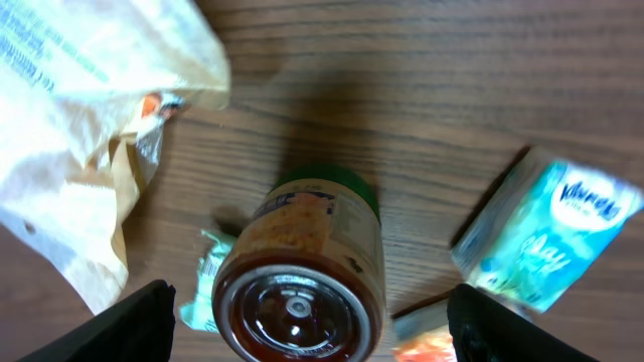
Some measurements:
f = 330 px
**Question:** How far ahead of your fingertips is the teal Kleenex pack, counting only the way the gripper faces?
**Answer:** ~5.7 cm.

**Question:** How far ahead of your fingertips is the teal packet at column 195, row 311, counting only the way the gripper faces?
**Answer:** ~8.4 cm.

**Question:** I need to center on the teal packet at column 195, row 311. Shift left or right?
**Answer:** Left.

